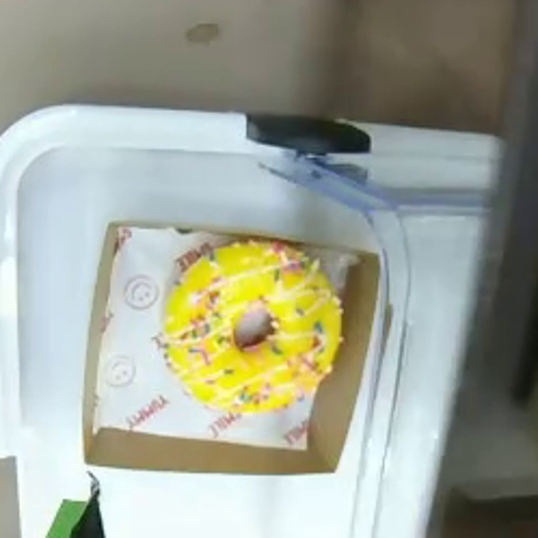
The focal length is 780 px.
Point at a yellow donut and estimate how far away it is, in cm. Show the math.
Position in the image: (253, 314)
Opposite edges: (165, 327), (340, 327)
Size in pixels = 340 − 165 = 175 px
Real size ≈ 9.0 cm
Distance from the camera = focal length × real size / size in pixels = 780 × 9.0 / 175 = 40.1 cm
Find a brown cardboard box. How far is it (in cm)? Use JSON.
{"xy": [111, 446], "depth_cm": 40.3}
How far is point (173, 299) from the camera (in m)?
0.380
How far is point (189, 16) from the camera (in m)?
0.370
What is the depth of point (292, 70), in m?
0.394
